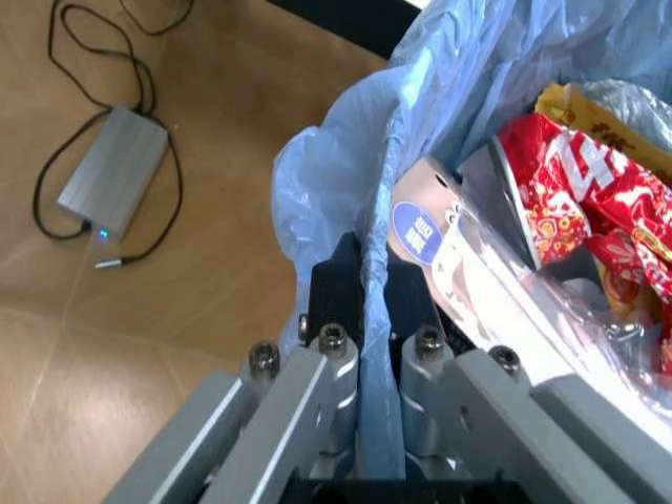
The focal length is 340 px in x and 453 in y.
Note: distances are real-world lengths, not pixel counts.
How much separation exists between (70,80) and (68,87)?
20 millimetres

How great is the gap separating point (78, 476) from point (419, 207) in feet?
2.719

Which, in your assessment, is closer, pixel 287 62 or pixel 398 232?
pixel 398 232

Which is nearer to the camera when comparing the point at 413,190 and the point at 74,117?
the point at 413,190

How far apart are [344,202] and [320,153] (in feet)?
0.057

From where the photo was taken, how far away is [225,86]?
1062mm

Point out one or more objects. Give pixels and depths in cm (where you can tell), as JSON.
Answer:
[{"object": "power adapter", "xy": [113, 173], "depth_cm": 82.1}, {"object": "clear plastic package", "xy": [492, 284]}, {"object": "red wrapper", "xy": [588, 188], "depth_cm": 13.3}, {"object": "yellow wrapper", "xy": [567, 106], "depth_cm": 15.5}]

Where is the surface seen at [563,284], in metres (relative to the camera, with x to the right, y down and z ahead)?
(0.098, 0.010, 0.148)

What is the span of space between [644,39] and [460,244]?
0.108 m

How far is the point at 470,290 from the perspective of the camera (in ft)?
0.412

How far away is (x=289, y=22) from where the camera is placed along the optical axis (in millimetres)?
1204

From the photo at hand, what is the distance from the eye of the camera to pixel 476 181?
15.2 cm

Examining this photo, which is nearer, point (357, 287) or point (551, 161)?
point (357, 287)

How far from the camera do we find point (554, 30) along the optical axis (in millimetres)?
148

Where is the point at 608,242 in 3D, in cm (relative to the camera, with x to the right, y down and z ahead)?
(10.8, -0.4, 13.6)

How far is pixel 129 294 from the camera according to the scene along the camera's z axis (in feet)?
2.599

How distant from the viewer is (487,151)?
0.500 feet

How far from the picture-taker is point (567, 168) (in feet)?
0.443
